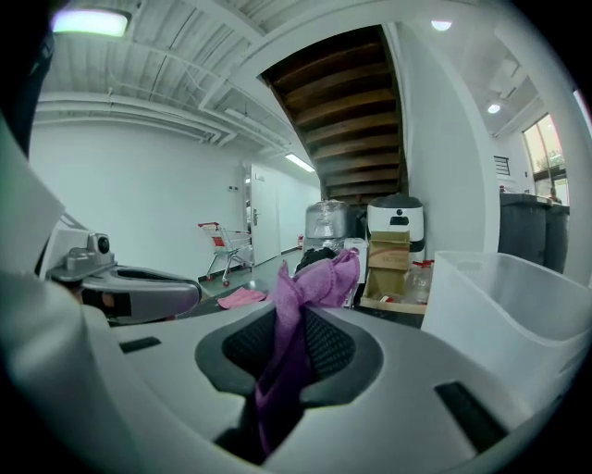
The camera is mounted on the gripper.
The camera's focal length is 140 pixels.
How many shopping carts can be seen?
There is one shopping cart.
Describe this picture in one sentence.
A gripper holds a purple cloth above a dark surface in a white-walled room, with a translucent plastic bin to the right and a wooden staircase behind.
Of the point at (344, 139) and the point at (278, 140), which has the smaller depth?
the point at (344, 139)
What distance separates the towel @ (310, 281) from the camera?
0.10 m
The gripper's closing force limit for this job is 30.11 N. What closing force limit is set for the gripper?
The closing force limit is 30.11 N.
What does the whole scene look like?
This is a fisheye view of an indoor space with white walls, exposed ceiling pipes and the underside of a dark wooden staircase. A gripper in the foreground holds a purple cloth, with a pink cloth lying on the surface beyond and another gripper-like device on the left. A red and grey shopping cart stands near a white door in the background, and a translucent bin is on the right.
